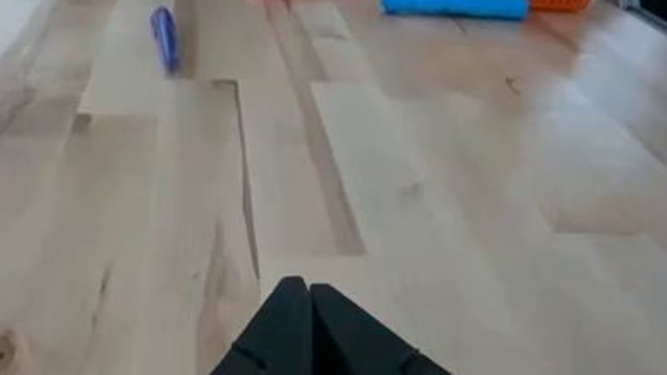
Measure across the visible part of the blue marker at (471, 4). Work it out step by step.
True size ~ 12.1 cm
Edges: (381, 0), (528, 8)
Size in pixels = sqrt((528 - 381)**2 + (8 - 0)**2) = 147 px
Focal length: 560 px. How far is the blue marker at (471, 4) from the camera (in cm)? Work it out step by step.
Distance = focal length * true size / size in pixels = 560 * 12.1 / 147 = 46.1 cm
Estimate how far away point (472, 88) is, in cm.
34.5
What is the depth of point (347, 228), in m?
0.229
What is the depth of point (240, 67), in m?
0.348
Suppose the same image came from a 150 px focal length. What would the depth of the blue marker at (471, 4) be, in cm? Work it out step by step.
Distance = focal length * true size / size in pixels = 150 * 12.1 / 147 = 12.3 cm
